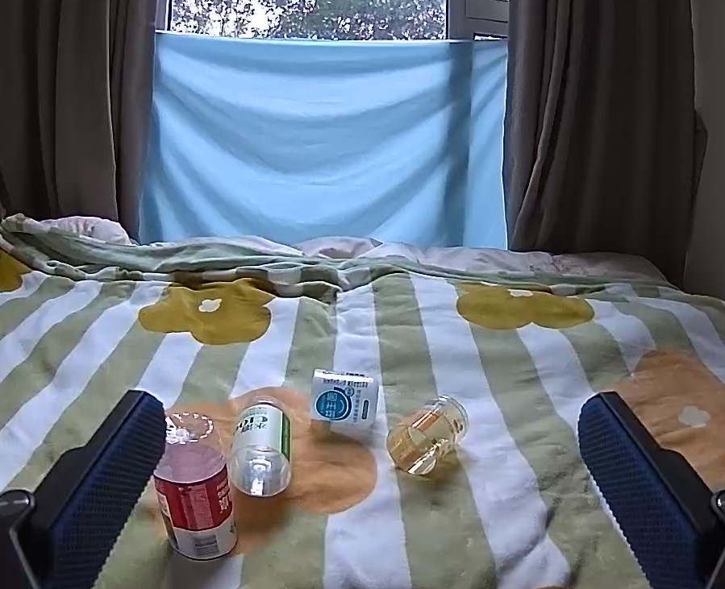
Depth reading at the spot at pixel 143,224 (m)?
1.39

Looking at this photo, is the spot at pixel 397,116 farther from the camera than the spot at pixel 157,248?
Yes.

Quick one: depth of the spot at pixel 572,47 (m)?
1.09

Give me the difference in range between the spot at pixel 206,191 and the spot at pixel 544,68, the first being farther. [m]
0.25

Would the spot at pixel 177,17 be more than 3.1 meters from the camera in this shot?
No.

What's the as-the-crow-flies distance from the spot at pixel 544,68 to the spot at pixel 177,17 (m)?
1.08

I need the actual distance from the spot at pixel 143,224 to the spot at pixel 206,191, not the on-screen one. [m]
0.22

